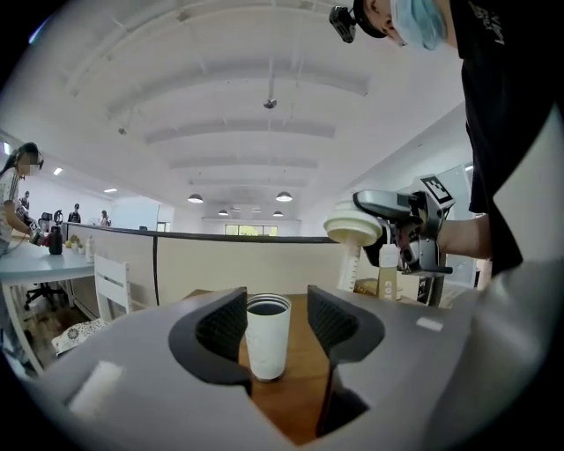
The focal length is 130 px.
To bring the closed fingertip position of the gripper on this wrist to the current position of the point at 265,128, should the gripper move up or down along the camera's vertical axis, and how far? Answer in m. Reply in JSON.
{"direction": "up", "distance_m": 2.472}

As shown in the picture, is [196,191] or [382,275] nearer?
[382,275]

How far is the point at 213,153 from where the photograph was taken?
11.833ft

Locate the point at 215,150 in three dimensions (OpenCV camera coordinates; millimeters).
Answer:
(-1946, -2224, 3476)

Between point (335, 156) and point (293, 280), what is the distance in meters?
4.087

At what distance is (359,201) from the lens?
0.156 m

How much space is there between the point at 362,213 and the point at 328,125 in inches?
149.93

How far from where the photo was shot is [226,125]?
2.785m

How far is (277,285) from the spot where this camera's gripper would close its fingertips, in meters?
0.572

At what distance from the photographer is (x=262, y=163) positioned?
4167 millimetres

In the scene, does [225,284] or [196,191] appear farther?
[196,191]

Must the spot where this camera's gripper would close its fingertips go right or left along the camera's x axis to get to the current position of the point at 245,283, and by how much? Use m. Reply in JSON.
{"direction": "left", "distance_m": 0.179}

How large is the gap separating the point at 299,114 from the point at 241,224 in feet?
16.097

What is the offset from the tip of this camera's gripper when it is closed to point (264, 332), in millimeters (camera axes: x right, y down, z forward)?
(-31, 113, 59)

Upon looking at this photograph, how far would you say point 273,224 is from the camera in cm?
618.1

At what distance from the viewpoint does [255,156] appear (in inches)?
153.59

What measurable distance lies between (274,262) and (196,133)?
12.800ft

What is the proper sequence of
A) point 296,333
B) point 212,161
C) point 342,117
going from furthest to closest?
point 212,161
point 342,117
point 296,333

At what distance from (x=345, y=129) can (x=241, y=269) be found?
3.841 m

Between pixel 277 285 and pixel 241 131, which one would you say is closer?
pixel 277 285

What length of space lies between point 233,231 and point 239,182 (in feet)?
7.574

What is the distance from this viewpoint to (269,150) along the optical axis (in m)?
3.653

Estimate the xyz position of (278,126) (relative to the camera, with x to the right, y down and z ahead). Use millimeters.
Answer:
(-53, -2463, 2914)

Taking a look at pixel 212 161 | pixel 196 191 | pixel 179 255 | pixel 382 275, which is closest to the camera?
pixel 382 275

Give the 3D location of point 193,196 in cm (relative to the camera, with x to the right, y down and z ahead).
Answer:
(-277.3, -86.5, 377.6)

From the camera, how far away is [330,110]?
2.383m

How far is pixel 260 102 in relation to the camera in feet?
7.349
